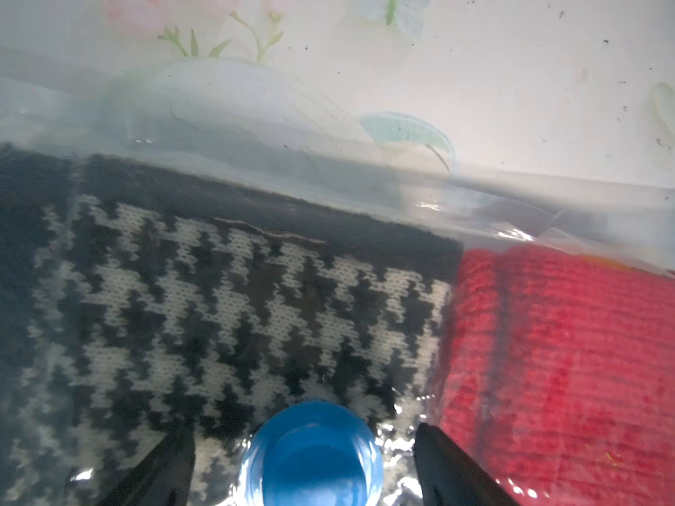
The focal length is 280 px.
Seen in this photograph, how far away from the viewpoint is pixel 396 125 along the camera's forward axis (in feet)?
0.516

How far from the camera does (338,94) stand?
0.489ft

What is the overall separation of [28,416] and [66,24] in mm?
149

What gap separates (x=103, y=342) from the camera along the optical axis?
83mm

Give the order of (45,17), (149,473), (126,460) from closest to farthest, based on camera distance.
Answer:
(149,473) < (126,460) < (45,17)

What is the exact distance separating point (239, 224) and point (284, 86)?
8.2 cm

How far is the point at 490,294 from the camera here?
0.115 metres

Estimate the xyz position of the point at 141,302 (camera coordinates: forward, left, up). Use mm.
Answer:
(87, 65, -16)

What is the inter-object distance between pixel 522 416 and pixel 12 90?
241 mm

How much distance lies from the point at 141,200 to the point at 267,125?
0.235 feet

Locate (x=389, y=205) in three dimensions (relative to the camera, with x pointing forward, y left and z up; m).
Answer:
(0.154, -0.026, 0.022)

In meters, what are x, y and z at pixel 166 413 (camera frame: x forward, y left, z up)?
(0.087, 0.058, -0.051)

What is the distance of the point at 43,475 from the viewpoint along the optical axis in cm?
7.6

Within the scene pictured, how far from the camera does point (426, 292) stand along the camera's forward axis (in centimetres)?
11.2

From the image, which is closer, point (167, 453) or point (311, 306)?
point (167, 453)

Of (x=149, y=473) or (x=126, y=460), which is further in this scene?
(x=126, y=460)

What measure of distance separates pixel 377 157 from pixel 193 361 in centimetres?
12.4

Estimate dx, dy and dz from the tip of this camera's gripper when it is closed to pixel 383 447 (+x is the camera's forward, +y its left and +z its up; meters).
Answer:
(0.014, -0.028, -0.013)

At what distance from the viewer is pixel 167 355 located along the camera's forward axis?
0.088 m

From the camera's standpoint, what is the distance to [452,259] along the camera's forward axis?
0.380 feet

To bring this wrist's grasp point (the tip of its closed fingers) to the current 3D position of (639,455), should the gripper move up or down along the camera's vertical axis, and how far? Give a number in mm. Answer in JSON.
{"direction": "down", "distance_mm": 22}

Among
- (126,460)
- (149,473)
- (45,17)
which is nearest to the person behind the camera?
(149,473)

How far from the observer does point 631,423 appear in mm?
128

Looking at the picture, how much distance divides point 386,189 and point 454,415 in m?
0.100

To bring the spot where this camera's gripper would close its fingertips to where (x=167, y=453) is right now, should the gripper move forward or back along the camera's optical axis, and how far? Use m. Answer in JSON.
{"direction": "back", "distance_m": 0.021}

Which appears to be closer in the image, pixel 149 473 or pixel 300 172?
pixel 149 473

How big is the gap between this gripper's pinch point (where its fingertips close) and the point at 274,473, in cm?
1.5
